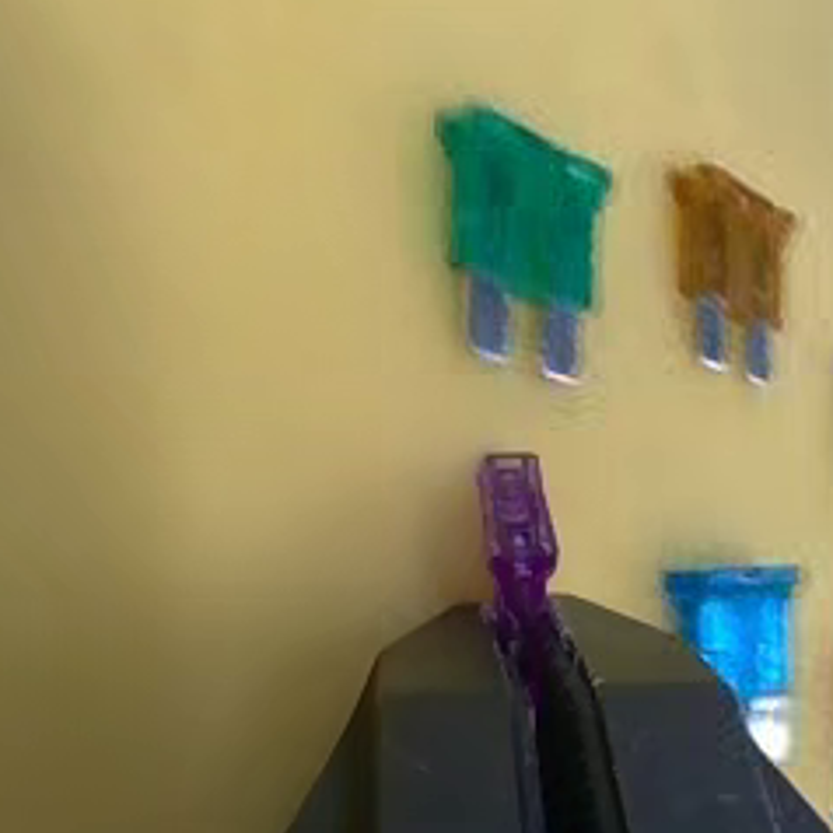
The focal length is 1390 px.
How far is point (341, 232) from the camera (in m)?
0.104
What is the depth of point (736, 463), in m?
0.144
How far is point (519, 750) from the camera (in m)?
0.073
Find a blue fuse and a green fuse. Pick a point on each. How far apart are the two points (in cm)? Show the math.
Blue fuse: at (736, 610), depth ≈ 13.3 cm
Green fuse: at (526, 194), depth ≈ 11.9 cm
Gap across the image ≈ 4.3 cm
Depth gap = 13.3 - 11.9 = 1.4 cm
Straight-line distance = √(gap across the image² + depth gap²) = √(4.3² + 1.4²) = 4.5 cm
